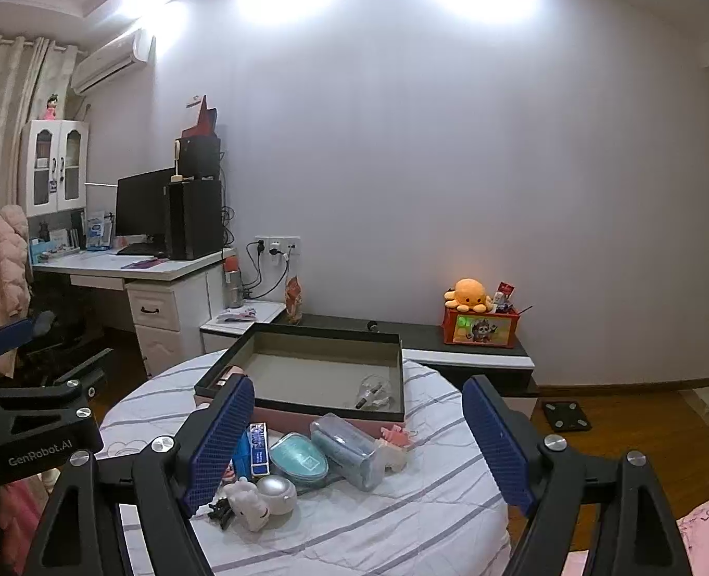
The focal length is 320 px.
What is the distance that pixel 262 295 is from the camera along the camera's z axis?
65.61 inches

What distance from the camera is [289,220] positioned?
1548 millimetres

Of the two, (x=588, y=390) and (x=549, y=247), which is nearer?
(x=549, y=247)

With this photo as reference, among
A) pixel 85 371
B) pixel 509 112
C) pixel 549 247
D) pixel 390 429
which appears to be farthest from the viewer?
pixel 549 247

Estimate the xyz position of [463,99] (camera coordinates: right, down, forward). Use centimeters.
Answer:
(50.9, -89.1, 125.8)

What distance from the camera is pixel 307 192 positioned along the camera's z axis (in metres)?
1.499

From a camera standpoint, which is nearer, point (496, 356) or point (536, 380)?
point (496, 356)

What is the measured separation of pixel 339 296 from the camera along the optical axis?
1604 millimetres

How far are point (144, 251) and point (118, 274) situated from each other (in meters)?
0.343

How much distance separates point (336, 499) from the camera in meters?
0.286

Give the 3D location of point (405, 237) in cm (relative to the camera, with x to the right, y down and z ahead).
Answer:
(24.0, -23.9, 148.2)

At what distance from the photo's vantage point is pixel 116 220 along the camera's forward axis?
5.077 feet

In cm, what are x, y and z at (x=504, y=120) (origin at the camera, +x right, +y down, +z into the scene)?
(70.7, -79.5, 125.1)

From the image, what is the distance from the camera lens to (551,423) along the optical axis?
4.253ft

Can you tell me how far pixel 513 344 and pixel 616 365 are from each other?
2.983 feet

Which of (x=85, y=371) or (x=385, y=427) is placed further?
(x=385, y=427)

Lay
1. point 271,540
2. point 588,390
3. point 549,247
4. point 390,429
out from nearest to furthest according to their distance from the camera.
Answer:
1. point 271,540
2. point 390,429
3. point 549,247
4. point 588,390

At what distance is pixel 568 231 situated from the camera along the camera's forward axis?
4.356 feet

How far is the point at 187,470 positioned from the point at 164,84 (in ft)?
7.352

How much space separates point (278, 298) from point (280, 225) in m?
0.383

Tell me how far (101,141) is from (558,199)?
2.937 meters

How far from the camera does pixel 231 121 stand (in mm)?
1457

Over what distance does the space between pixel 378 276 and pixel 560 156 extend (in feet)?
3.657
